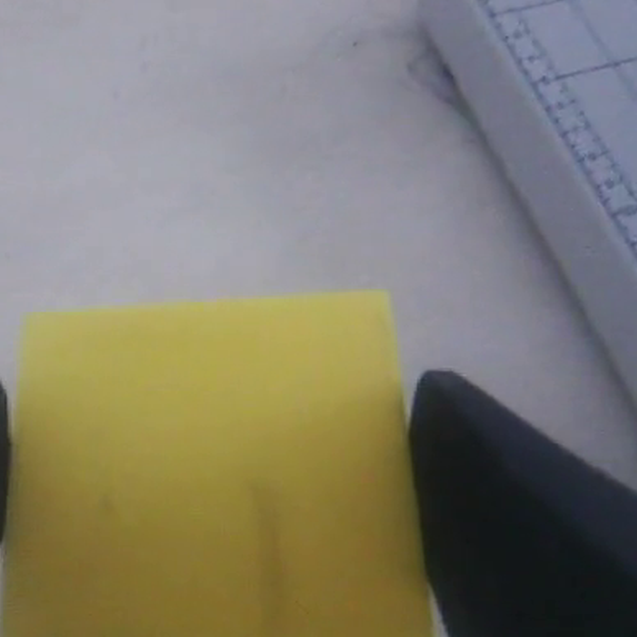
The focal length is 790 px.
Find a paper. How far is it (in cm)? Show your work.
Pixel: (214, 522)
Endpoints: (13, 485), (411, 485)
Span in the image = 411 − 13 = 398 px
Real span ≈ 5.8 cm
Distance from the camera = focal length × real span / span in the image = 790 × 5.8 / 398 = 11.5 cm
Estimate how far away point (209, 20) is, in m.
0.321
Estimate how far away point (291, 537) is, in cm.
11.1
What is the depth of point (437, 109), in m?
0.300
